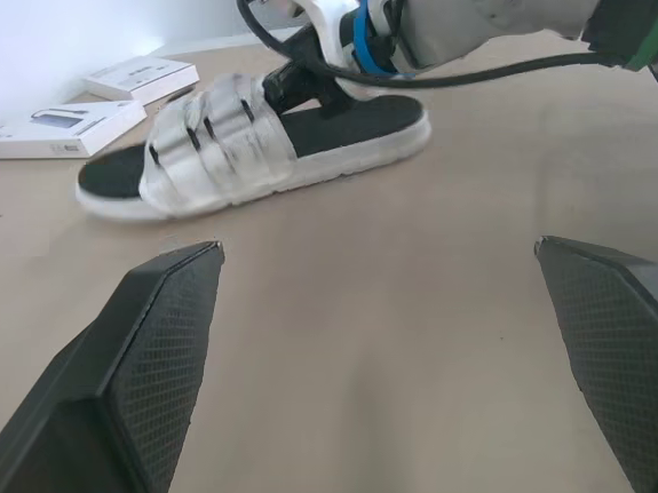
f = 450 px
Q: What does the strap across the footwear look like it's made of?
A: It looks like a shiny, silvery leather-like material.
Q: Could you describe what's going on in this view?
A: A robot arm is at a slide sandal with a silvery strap and a dark footbed, above or on a plain tan surface. A couple of white boxes sit in the background at the upper left, and two dark gripper fingers frame the bottom of the view.
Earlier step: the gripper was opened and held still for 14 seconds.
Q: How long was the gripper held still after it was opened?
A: It was held still for 14 seconds.
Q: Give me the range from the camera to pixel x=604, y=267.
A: The z-distance from the camera to pixel x=604, y=267 is 75 mm.
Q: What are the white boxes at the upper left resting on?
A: They are resting on the tan surface.
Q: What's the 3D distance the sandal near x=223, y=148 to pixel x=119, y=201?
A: The sandal near x=223, y=148 and pixel x=119, y=201 are 80 mm apart.
